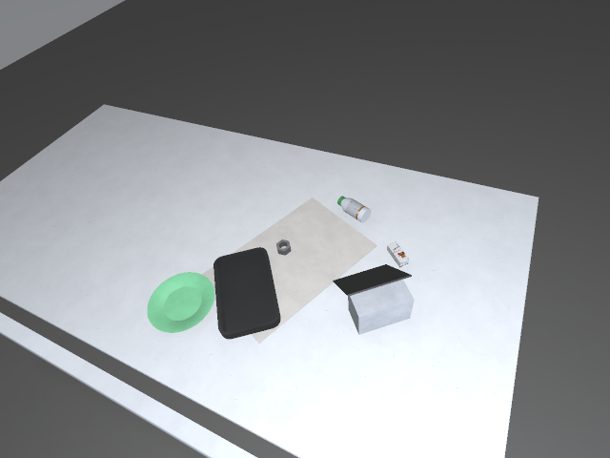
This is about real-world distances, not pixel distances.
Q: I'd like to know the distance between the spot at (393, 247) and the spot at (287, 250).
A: ~11.6 inches
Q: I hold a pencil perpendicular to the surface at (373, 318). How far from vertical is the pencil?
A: ~89 deg
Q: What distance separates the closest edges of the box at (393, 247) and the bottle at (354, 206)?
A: ~4.5 inches
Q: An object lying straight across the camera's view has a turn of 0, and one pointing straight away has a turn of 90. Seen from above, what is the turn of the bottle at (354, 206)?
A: ~46 deg
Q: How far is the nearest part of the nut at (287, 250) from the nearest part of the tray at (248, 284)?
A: ~1.1 inches
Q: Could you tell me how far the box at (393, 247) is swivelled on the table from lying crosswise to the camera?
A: ~68 deg
